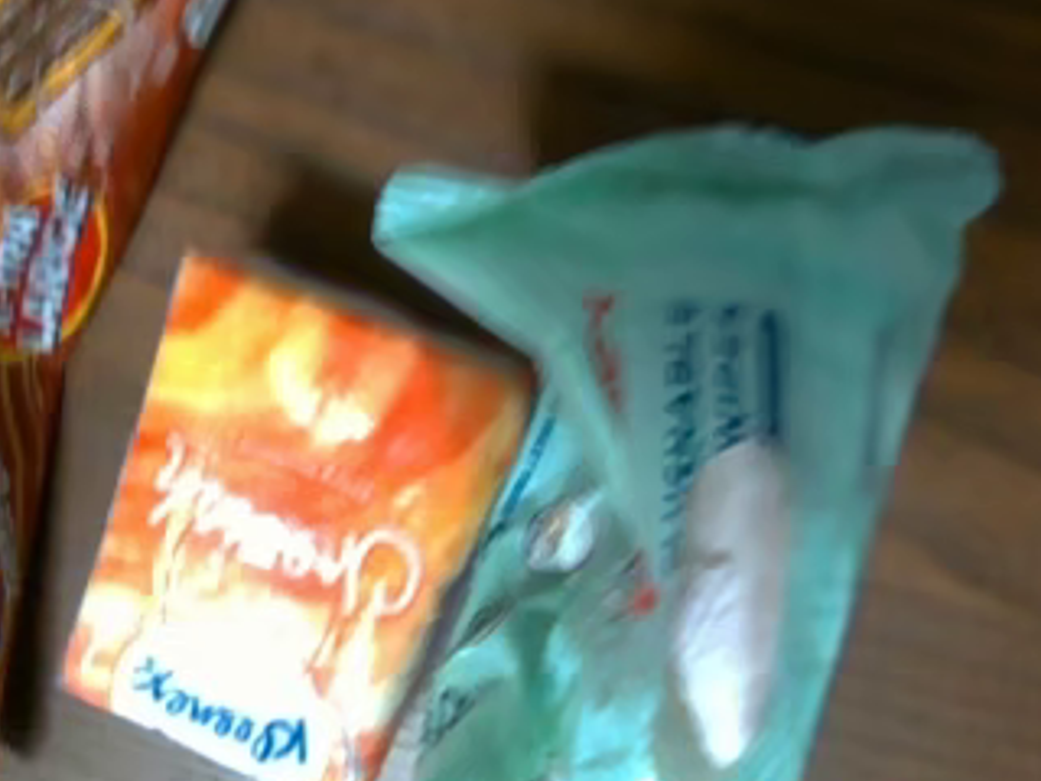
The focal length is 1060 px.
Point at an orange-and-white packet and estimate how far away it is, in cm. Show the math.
Location: (330, 427)
Opposite edges: (213, 755), (364, 315)
Size in the image = √((364 - 213)² + (755 - 315)²) = 465 px
Physical size ≈ 7.1 cm
Depth = focal length · physical size / size in the image = 1060 · 7.1 / 465 = 16.2 cm
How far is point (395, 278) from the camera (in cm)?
17.0
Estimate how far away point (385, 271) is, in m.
0.170
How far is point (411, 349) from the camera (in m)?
0.145
